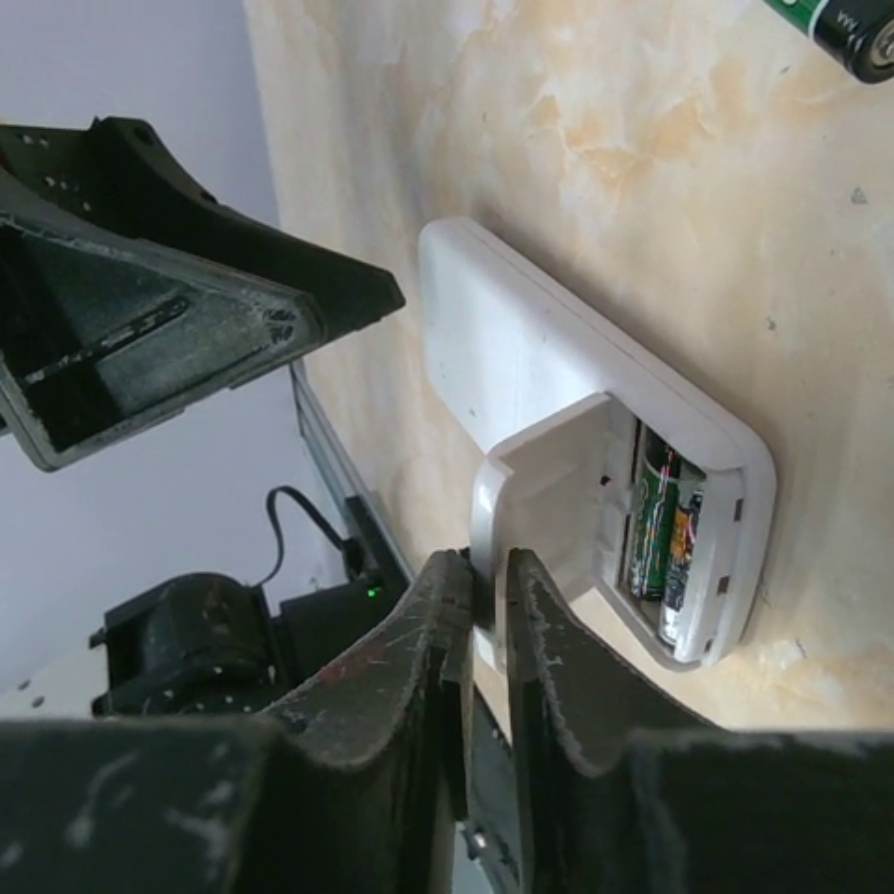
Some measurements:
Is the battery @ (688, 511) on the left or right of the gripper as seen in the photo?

Right.

